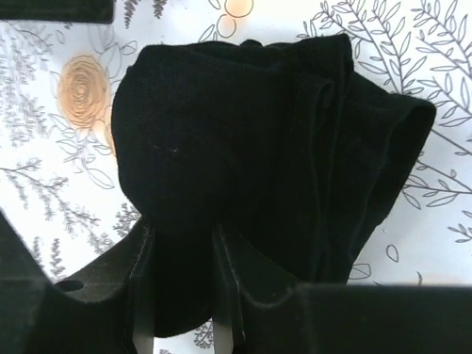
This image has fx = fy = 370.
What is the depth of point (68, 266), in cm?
22.5
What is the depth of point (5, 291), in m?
0.03
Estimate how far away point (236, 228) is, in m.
0.12
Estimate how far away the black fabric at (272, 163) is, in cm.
11.7
